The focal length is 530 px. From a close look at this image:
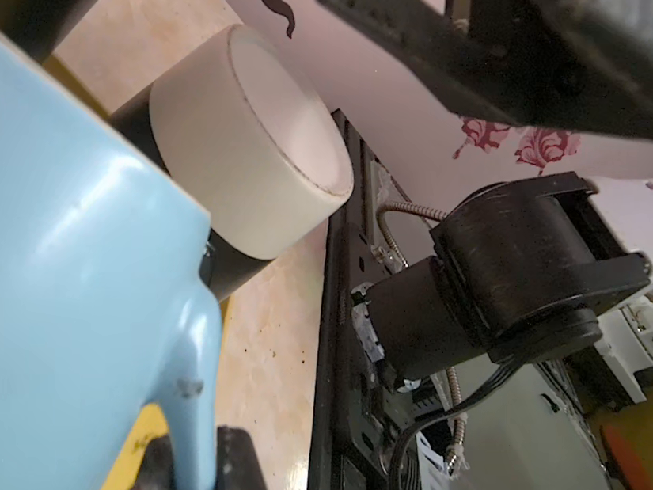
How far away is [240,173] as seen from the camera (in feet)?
0.511

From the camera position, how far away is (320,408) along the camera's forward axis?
0.324 metres

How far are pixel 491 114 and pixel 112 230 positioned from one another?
0.101 metres

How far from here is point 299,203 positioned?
16.5 cm

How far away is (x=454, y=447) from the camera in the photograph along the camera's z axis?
1.350 ft

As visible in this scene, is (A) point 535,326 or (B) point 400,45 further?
(A) point 535,326

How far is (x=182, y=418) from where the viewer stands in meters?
0.076

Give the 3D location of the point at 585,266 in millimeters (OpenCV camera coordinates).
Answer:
(128, 7, 325)

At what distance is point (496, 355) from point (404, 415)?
0.069 metres

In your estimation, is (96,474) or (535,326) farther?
(535,326)

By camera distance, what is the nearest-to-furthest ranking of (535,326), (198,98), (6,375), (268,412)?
(6,375) < (198,98) < (268,412) < (535,326)

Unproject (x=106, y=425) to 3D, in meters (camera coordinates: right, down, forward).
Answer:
(-0.028, 0.021, 0.065)

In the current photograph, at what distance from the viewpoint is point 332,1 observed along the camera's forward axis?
91 millimetres

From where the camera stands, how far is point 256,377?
0.944ft

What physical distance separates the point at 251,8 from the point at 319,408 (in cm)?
43.1

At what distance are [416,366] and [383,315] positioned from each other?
3.4 centimetres

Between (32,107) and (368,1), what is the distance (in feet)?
0.215

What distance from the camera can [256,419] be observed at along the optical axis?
27.2 cm

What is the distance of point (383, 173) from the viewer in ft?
2.186

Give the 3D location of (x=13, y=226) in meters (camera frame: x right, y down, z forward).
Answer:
(-0.032, -0.002, 0.050)

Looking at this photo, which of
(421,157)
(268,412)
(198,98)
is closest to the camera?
(198,98)

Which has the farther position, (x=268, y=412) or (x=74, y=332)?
(x=268, y=412)

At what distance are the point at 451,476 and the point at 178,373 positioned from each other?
361 mm
